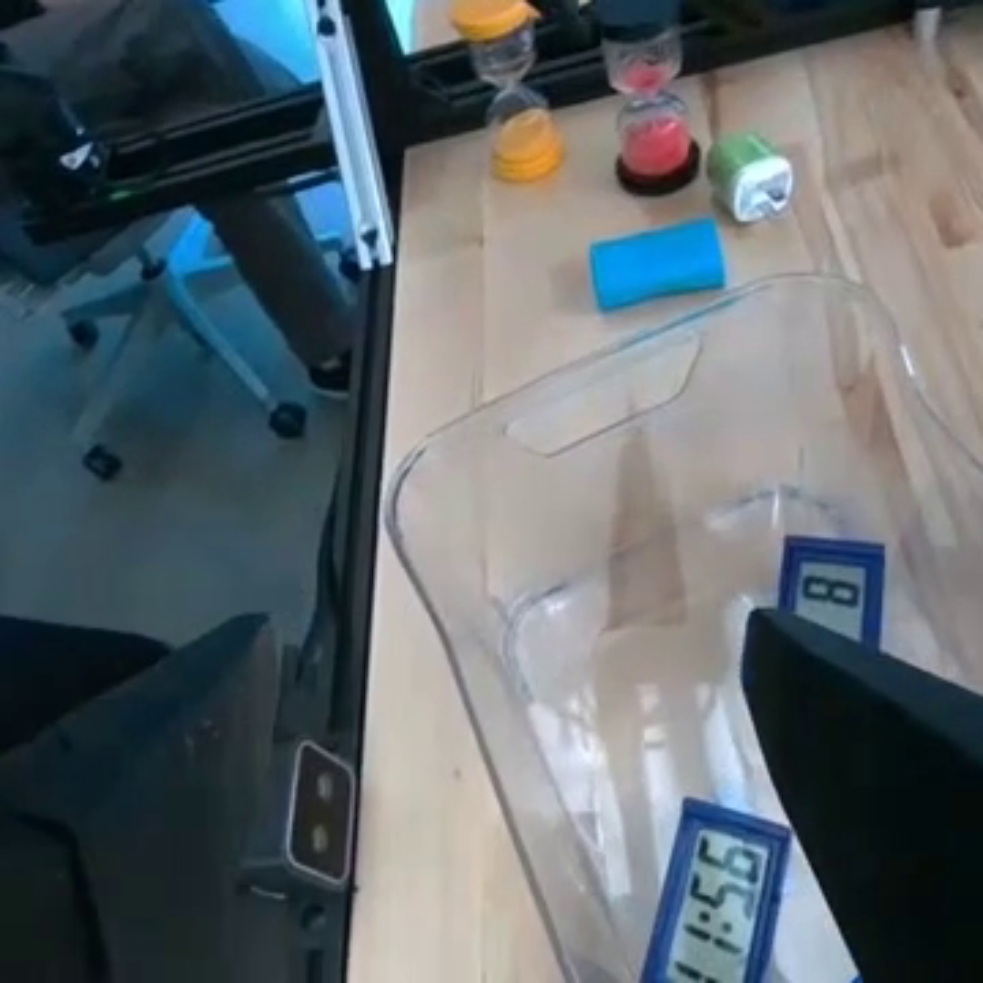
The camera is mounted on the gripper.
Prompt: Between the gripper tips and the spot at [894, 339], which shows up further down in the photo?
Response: the gripper tips

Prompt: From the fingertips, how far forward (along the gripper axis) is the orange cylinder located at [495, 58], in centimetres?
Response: ~42.4 centimetres

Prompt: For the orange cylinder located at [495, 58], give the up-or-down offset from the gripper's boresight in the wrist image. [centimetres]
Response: up by 10.7 centimetres

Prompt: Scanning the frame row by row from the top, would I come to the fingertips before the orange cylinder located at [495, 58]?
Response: no

